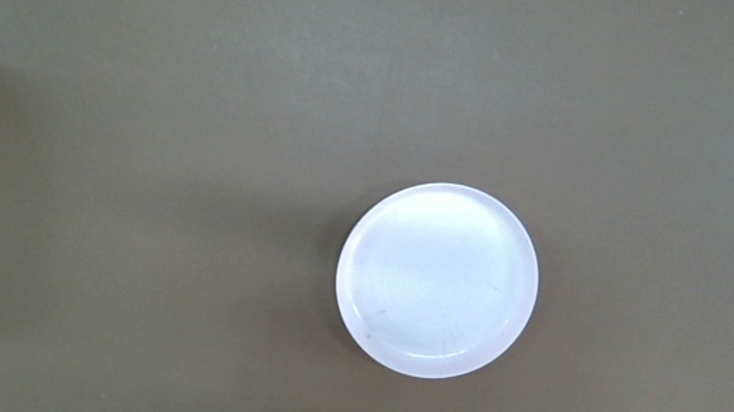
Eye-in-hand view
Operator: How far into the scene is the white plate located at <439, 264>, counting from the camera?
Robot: The distance from the camera to the white plate located at <439, 264> is 50.7 cm.
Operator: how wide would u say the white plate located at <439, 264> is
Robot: The width of the white plate located at <439, 264> is 18.4 cm.
